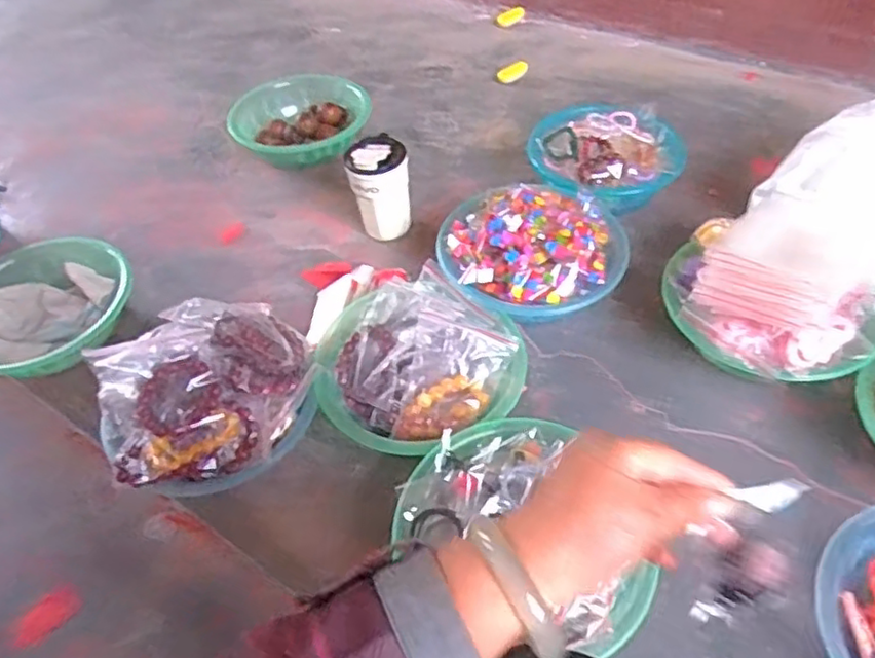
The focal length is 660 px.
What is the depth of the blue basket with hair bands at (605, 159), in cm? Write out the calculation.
Opposite edges: (526, 157), (687, 157)
Physical span ≈ 24.6 cm
Apparent span = 687 - 526 = 161 px
Distance = focal length × physical span / apparent span = 660 × 24.6 / 161 = 100.8 cm
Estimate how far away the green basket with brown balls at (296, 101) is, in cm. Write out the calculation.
Opposite edges: (226, 119), (369, 119)
Physical span ≈ 25.0 cm
Apparent span = 369 - 226 = 143 px
Distance = focal length × physical span / apparent span = 660 × 25.0 / 143 = 115.4 cm
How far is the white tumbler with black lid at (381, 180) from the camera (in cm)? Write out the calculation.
Opposite edges: (368, 136), (393, 240)
Physical span ≈ 15.6 cm
Apparent span = √((393 - 368)² + (240 - 136)²) = 107 px
Distance = focal length × physical span / apparent span = 660 × 15.6 / 107 = 96.2 cm
